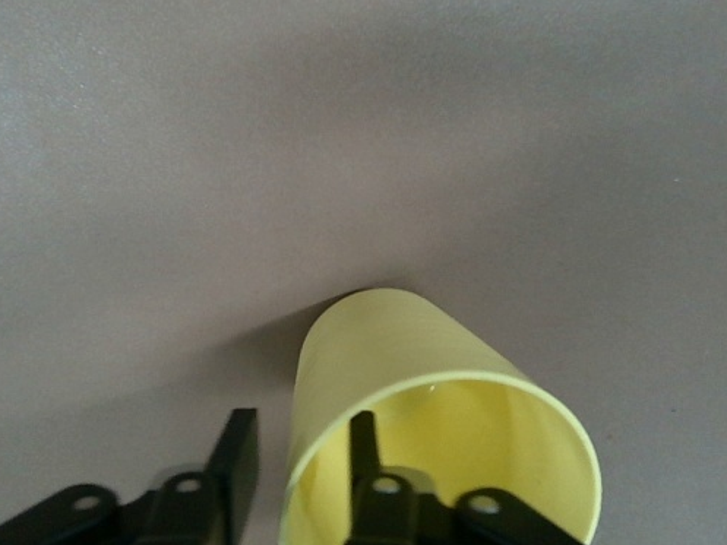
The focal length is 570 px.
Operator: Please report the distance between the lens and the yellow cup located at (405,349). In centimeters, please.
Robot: Around 14.3 cm.
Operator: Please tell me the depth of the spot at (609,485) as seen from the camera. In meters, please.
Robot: Around 0.245 m.
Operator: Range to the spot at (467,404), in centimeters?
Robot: Around 19.5 cm.
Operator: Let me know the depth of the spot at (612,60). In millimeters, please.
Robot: Around 187 mm.
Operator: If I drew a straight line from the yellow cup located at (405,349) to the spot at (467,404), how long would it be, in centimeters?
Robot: Around 6.3 cm.
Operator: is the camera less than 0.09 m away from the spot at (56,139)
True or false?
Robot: False.
